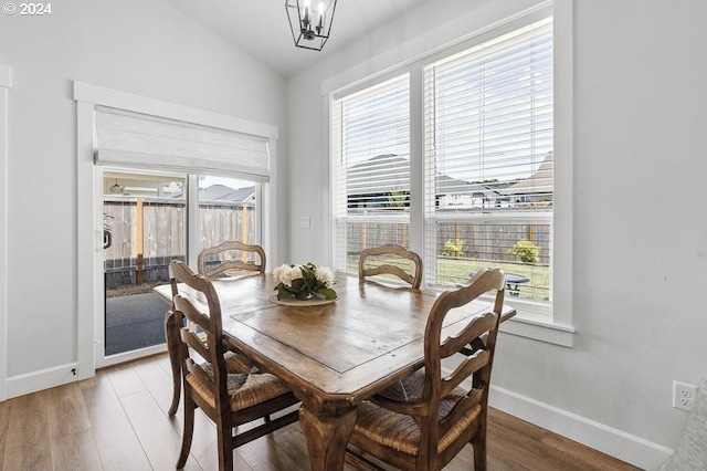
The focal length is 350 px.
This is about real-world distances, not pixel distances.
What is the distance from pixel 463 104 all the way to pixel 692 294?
1.59 meters

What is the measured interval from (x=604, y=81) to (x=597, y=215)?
2.21 ft

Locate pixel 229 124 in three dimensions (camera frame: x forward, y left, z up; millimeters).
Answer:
(3336, 1193, 1066)

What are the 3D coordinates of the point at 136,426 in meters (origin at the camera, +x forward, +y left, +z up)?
(2.00, 1.25, -1.10)

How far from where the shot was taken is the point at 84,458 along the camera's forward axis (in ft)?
5.66

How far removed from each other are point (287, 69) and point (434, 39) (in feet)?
5.80

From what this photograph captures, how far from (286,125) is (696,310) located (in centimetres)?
353

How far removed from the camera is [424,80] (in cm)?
255

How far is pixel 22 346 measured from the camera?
2.39 metres

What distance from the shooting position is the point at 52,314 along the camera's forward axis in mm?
2500

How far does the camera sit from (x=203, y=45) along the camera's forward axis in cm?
318

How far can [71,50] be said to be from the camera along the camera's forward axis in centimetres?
253

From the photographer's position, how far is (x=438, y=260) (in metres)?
2.56

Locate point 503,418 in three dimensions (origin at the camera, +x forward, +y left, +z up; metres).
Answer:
(2.07, -0.89, -1.09)

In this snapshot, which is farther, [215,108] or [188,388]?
[215,108]

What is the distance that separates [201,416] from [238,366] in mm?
661

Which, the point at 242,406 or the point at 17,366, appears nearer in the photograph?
the point at 242,406

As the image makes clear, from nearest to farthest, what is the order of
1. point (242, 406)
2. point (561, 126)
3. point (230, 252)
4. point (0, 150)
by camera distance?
point (242, 406)
point (561, 126)
point (0, 150)
point (230, 252)

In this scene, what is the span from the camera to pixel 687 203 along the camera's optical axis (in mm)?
1536

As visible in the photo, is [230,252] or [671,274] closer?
[671,274]

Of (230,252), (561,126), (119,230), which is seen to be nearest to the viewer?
(561,126)

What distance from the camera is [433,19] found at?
96.7 inches

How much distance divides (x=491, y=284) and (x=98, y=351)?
3.05m
